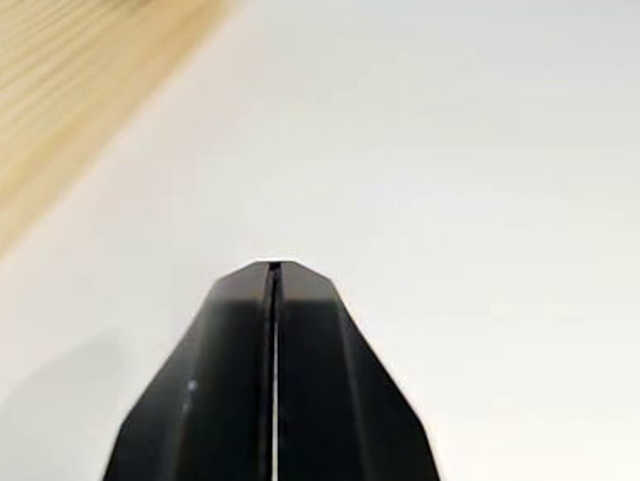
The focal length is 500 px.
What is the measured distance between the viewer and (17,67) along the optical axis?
7.16 inches

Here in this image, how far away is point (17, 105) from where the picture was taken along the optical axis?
0.571ft

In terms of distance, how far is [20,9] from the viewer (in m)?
0.20

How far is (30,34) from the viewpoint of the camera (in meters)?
0.19

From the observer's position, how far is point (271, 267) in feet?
0.30

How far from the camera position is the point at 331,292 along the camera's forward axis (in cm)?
8.2

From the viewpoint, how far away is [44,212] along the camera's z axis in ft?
0.58
